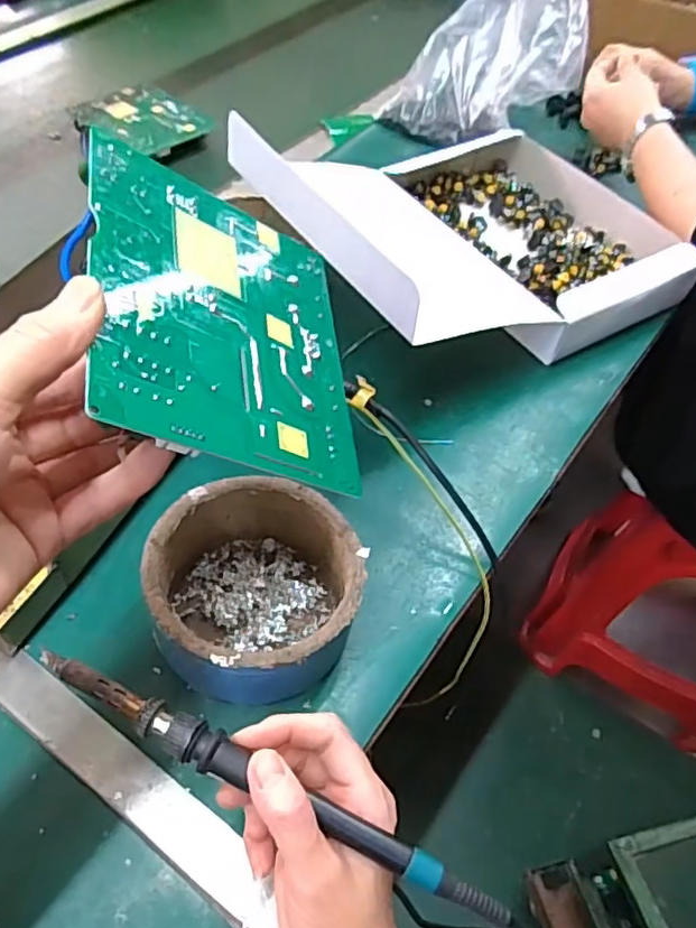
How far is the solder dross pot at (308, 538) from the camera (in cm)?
39.4
